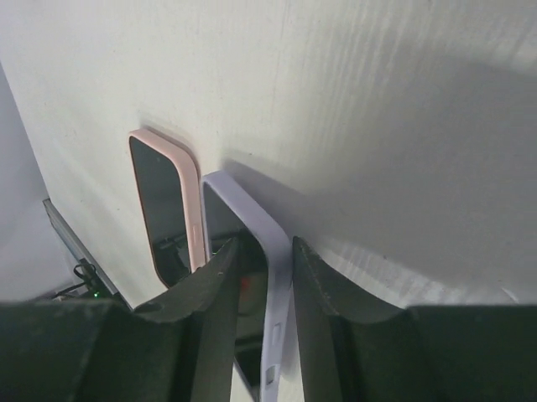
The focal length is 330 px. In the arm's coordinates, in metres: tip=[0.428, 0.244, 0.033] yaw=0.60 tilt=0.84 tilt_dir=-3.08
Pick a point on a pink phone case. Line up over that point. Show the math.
Pink phone case: pixel (181, 159)
Spot straight below the gripper: (266, 243)
Error right in the picture ≈ -0.083 m
Error up in the picture ≈ 0.017 m
Picture right, in the arm's axes = (cos(yaw), sin(yaw)) = (cos(0.60), sin(0.60)) = (0.825, 0.565)
Picture up, in the arm's axes = (-sin(yaw), cos(yaw)) = (-0.565, 0.825)
Move = error right × picture right + error up × picture up = -0.083 × (0.825, 0.565) + 0.017 × (-0.565, 0.825) = (-0.078, -0.033) m
Target = tip + move = (0.428, 0.244) + (-0.078, -0.033) = (0.350, 0.211) m
Distance to move = √((-0.078)² + (-0.033)²) = 0.085 m
Lined up already (within 0.02 m)? 0.085 ≥ 0.02, so no
